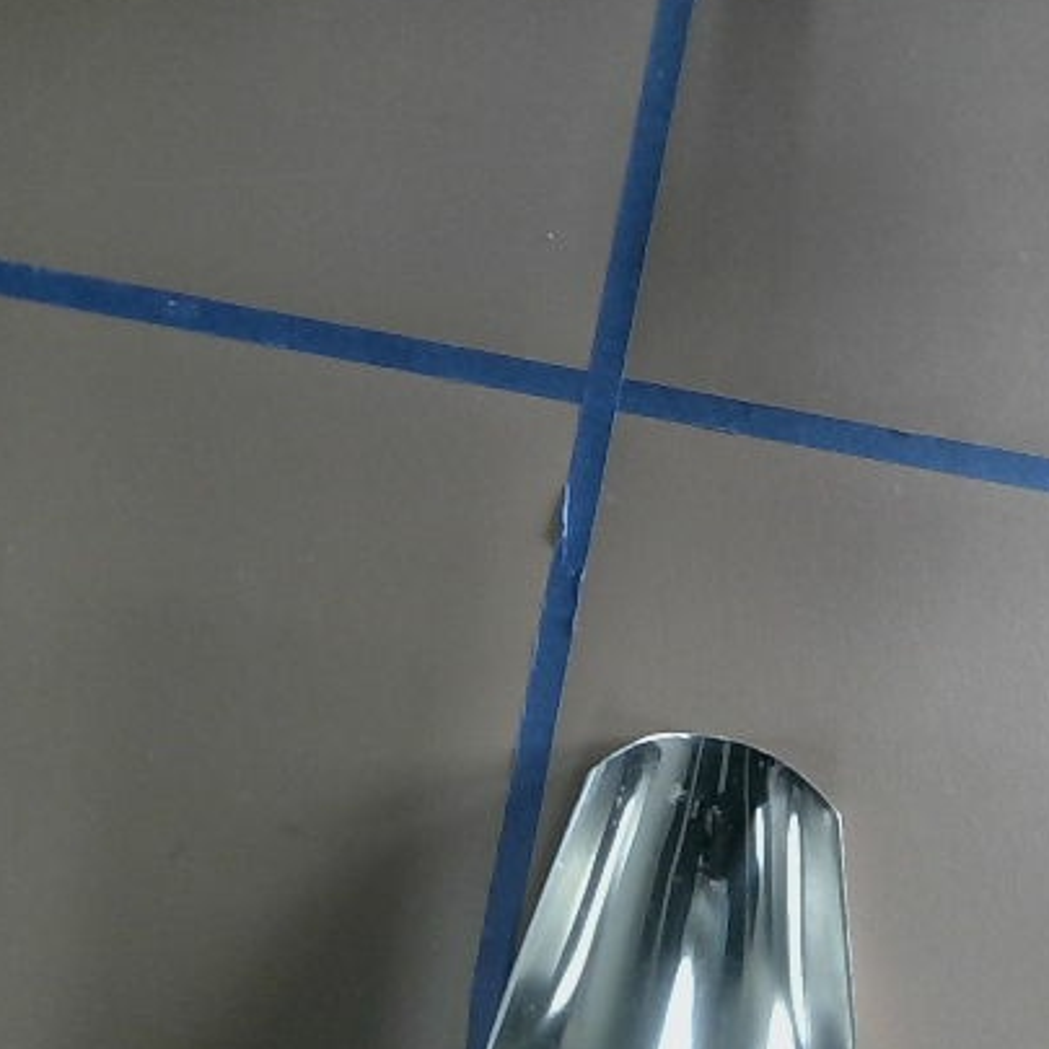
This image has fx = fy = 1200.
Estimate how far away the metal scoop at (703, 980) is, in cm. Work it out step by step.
True span ≈ 9.2 cm
Edges: (511, 980), (848, 980)
Span in pixels = 848 − 511 = 337 px
Depth = focal length × true span ÷ span in pixels = 1200 × 9.2 ÷ 337 = 32.8 cm
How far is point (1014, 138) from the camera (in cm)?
35.9
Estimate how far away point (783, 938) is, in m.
0.325
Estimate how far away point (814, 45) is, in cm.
35.6
